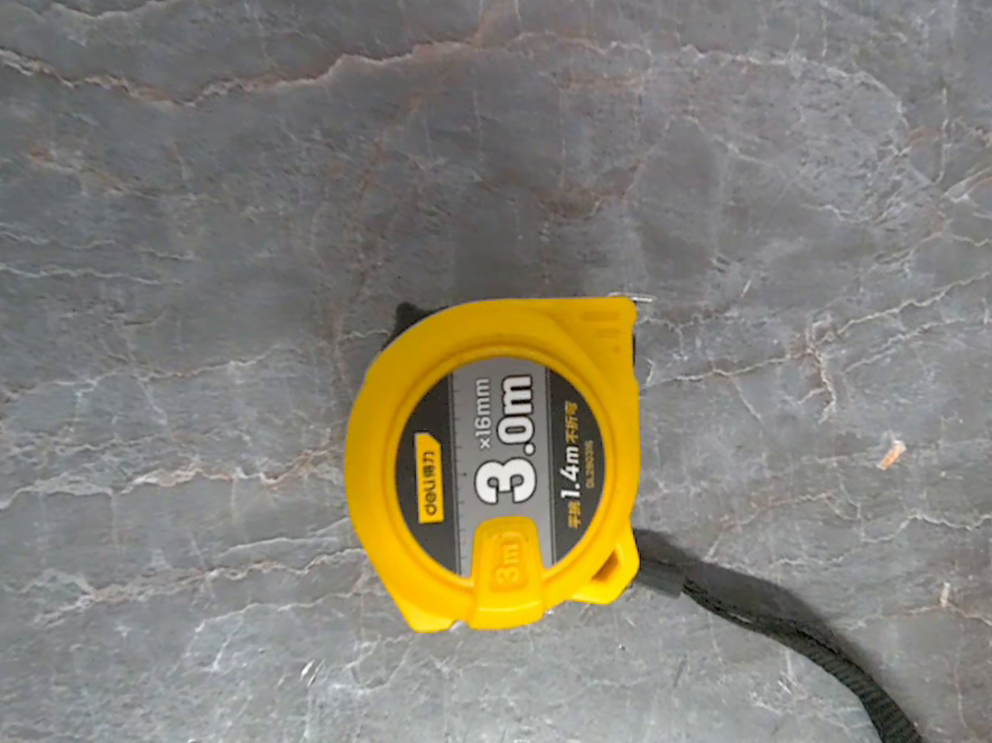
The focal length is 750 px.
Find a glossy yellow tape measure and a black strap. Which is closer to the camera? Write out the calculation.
Glossy yellow tape measure: at (491, 434), depth ≈ 14.0 cm
Black strap: at (752, 602), depth ≈ 18.7 cm
Compare the depths: 14.0 < 18.7
Closer: glossy yellow tape measure
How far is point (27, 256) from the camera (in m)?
0.15
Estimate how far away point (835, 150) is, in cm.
18.4
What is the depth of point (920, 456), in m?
0.19
